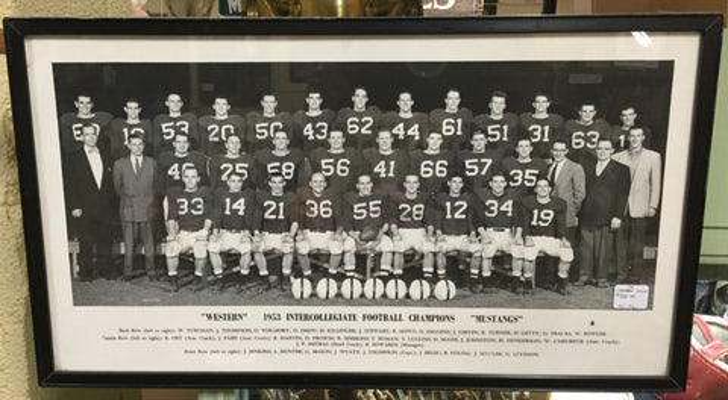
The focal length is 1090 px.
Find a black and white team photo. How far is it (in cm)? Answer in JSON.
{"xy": [363, 184], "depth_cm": 87.7}
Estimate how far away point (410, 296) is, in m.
0.892
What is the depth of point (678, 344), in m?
0.894
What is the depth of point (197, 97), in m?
0.865
